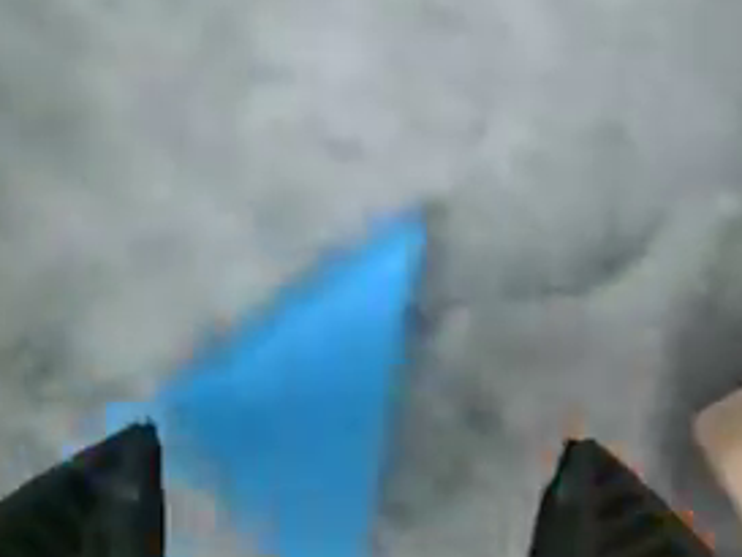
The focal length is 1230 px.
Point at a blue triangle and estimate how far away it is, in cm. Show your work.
Pixel: (305, 408)
Edge pixels: (226, 505), (422, 268)
Size in the image = √((422 − 226)² + (505 − 268)²) = 308 px
Physical size ≈ 3.7 cm
Distance from the camera = focal length × physical size / size in the image = 1230 × 3.7 / 308 = 14.8 cm
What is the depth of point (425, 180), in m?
0.14
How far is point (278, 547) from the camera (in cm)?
14.8
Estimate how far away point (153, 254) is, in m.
0.14
